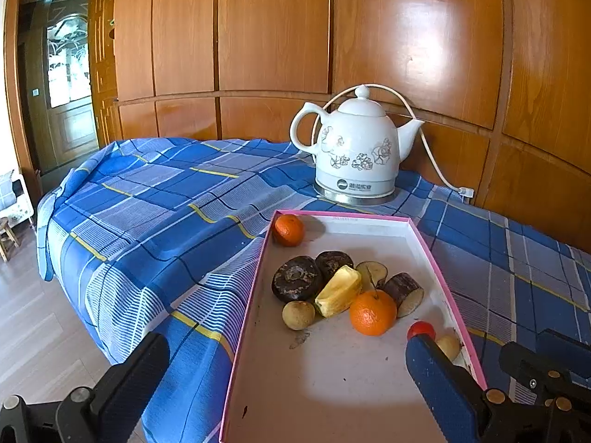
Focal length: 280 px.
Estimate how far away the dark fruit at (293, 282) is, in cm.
26.3
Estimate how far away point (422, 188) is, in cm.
54.7
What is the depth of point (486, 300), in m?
0.275
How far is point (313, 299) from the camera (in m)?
0.266
